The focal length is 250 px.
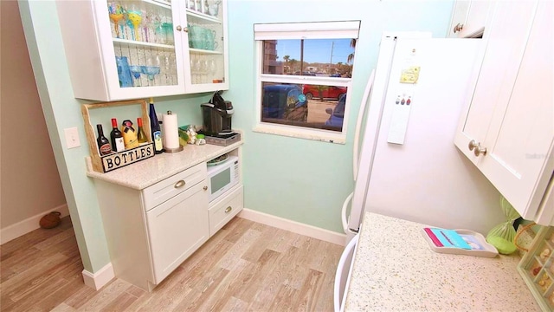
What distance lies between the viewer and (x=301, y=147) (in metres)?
2.28

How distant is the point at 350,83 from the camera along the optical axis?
2.03 meters

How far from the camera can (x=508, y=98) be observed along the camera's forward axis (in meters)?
0.74

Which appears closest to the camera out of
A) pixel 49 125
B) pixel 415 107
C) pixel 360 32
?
pixel 415 107

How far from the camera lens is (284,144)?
7.66 ft

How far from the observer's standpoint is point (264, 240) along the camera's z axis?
7.89ft

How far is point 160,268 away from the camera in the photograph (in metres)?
1.74

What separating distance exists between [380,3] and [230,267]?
225 cm

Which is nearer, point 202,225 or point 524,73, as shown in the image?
point 524,73

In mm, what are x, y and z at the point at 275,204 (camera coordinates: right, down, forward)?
(-13, 486, 2566)

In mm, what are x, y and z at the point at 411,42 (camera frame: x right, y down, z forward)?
(608, -510, 1146)

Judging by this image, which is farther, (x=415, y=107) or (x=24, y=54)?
(x=24, y=54)

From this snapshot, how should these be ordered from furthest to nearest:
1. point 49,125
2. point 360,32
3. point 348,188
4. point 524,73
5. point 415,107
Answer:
point 348,188 → point 360,32 → point 49,125 → point 415,107 → point 524,73

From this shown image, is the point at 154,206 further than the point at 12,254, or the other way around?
the point at 12,254

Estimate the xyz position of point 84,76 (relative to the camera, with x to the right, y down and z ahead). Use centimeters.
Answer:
(-109, -45, 144)

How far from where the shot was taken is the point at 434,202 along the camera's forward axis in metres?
1.26

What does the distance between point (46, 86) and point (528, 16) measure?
6.75ft

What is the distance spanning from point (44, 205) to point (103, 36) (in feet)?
6.82

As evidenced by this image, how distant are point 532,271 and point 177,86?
214 centimetres

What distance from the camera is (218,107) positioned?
224cm

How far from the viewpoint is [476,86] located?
1012 millimetres

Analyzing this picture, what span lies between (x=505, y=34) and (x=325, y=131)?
1469 millimetres

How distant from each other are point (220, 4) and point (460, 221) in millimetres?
2286
